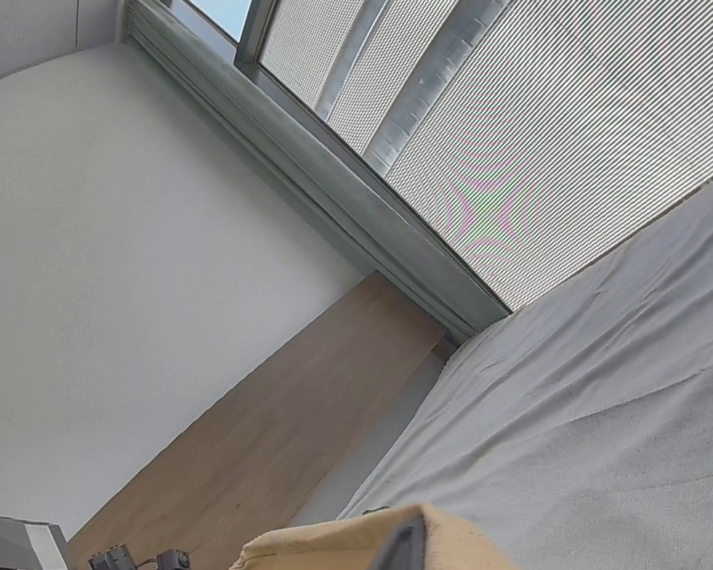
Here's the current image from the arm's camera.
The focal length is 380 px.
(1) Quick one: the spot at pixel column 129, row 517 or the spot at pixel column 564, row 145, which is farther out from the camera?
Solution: the spot at pixel column 564, row 145
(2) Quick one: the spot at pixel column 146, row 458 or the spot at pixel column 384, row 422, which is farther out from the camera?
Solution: the spot at pixel column 384, row 422
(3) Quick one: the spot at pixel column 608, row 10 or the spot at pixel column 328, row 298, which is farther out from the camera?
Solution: the spot at pixel column 328, row 298
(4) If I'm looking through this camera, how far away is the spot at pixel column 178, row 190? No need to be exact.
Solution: about 150 cm
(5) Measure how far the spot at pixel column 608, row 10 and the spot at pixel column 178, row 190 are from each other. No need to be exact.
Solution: about 160 cm
